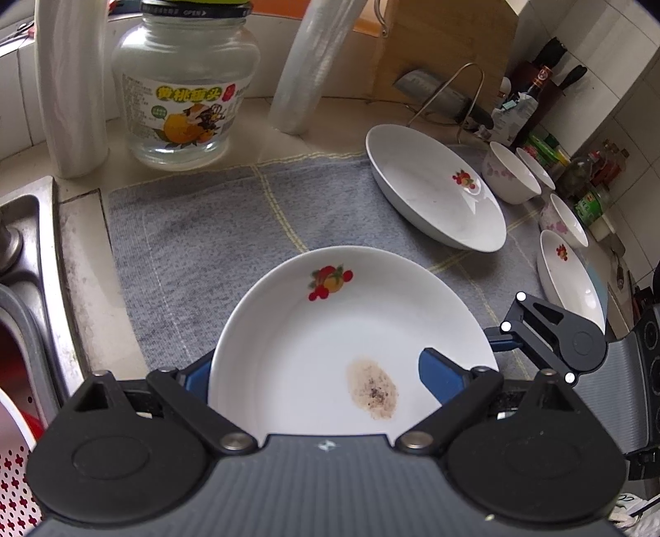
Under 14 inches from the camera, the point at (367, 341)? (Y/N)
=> Y
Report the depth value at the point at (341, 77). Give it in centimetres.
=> Somewhere near 35.9 centimetres.
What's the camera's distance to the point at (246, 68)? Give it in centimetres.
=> About 17.9 centimetres.
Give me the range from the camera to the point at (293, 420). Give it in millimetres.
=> Its depth is about 144 millimetres.
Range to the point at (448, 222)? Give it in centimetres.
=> The camera is 30.4 centimetres from the point at (448, 222).
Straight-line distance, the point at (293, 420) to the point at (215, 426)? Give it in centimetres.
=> roughly 8.8 centimetres
